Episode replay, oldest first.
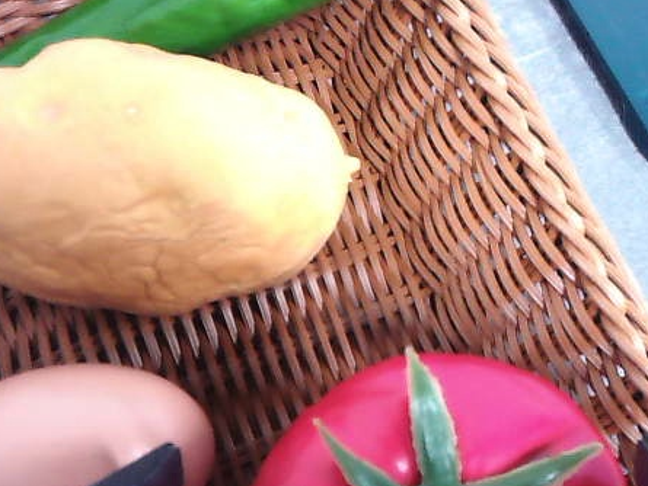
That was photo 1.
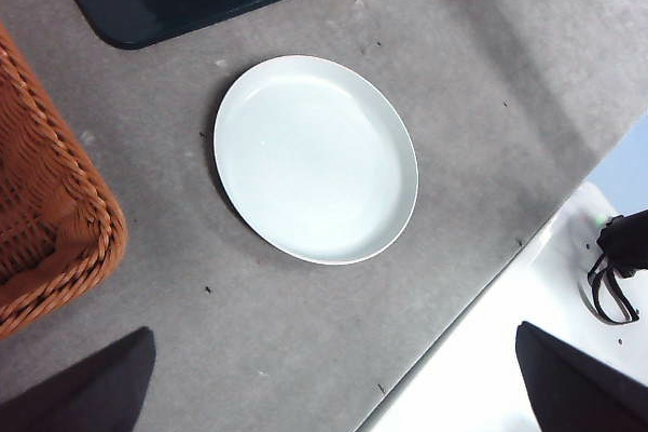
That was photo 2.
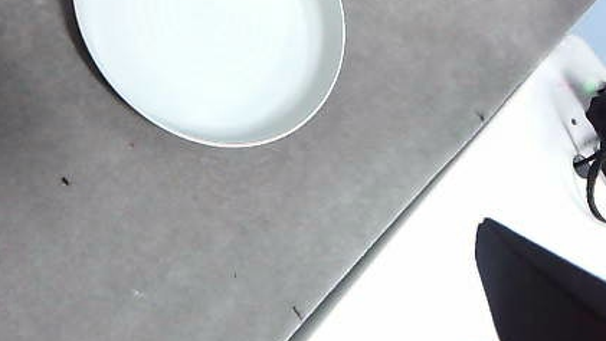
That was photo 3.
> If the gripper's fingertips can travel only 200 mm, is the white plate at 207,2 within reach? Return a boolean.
false
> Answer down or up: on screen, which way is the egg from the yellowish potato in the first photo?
down
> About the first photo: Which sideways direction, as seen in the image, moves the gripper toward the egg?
left
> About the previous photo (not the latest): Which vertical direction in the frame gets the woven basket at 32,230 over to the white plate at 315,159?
up
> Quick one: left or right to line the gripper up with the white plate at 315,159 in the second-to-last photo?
left
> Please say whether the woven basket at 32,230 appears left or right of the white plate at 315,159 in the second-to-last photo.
left
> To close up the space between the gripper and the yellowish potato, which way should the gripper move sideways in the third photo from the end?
left
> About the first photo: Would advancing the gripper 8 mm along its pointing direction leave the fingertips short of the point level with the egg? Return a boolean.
true
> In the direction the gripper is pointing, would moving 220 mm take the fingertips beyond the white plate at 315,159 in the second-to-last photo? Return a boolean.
false
